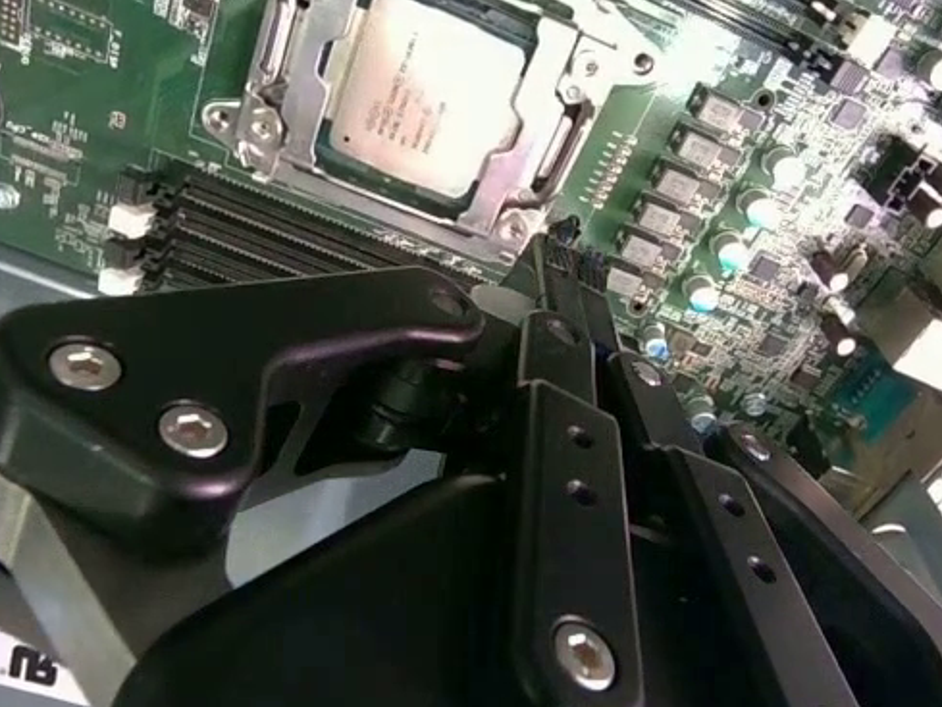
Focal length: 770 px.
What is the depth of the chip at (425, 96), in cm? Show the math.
True span ≈ 4.2 cm
Edge pixels: (350, 69), (514, 130)
Span in pixels = sqrt((514 - 350)^2 + (130 - 69)^2) = 175 px
Distance = focal length * true span / span in pixels = 770 * 4.2 / 175 = 18.5 cm
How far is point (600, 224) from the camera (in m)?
0.211
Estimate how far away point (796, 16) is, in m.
0.177
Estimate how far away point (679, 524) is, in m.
0.094
